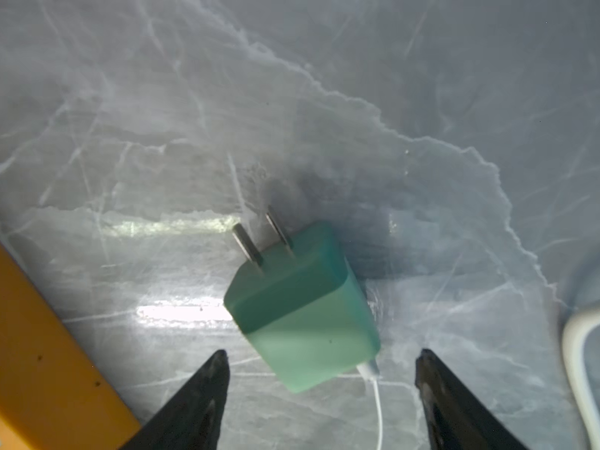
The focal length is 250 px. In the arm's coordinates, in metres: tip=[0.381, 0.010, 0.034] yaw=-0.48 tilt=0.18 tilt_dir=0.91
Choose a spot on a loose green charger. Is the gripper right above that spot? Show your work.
Loose green charger: pixel (302, 308)
Going straight down, the gripper lands at: (324, 363)
Offset right in the image ~ -0.008 m
Offset up in the image ~ 0.025 m
Image right, in the arm's axes = (cos(yaw), sin(yaw)) = (cos(-0.48), sin(-0.48)) = (0.887, -0.462)
Image up, in the arm's axes = (-sin(yaw), cos(yaw)) = (0.462, 0.887)
Move = offset right * image right + offset up * image up = -0.008 * (0.887, -0.462) + 0.025 * (0.462, 0.887) = (0.004, 0.026) m
New position = tip + move = (0.381, 0.010) + (0.004, 0.026) = (0.385, 0.036) m
Length of the move = sqrt(0.004**2 + 0.026**2) = 0.026 m
Lined up (within 0.02 m)? 0.026 >= 0.02, so no
